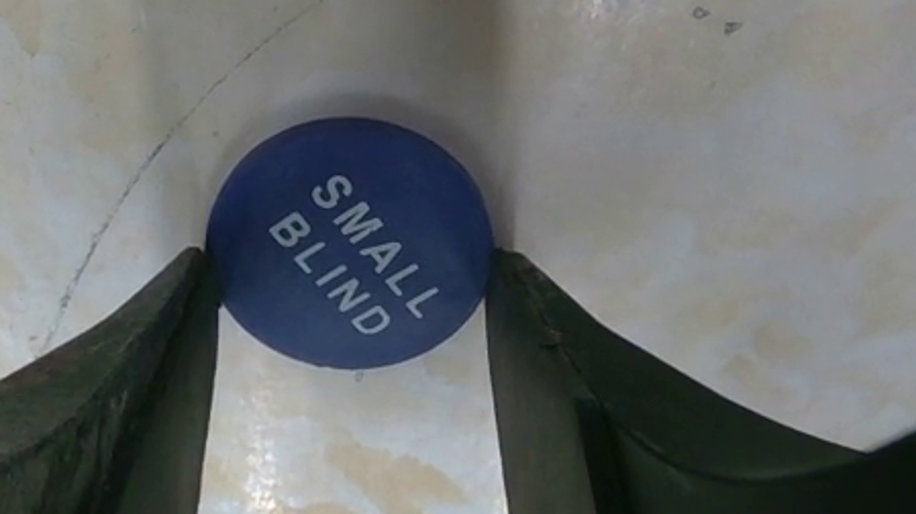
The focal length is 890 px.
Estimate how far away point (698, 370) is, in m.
0.163
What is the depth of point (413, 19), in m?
0.133
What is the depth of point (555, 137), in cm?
14.1
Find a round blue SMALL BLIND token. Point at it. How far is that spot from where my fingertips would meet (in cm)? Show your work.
Where the fingertips would meet: pixel (362, 266), depth ≈ 14.9 cm
Round blue SMALL BLIND token: pixel (345, 235), depth ≈ 14.1 cm
Ahead = object depth - fingertip depth = 14.1 - 14.9 = -0.8 cm
Right of the fingertips ≈ -0.2 cm
Down from the fingertips ≈ -0.6 cm
Distance = √(ahead² + right² + down²) = √((-0.8)² + (-0.2)² + (-0.6)²) = 1.0 cm
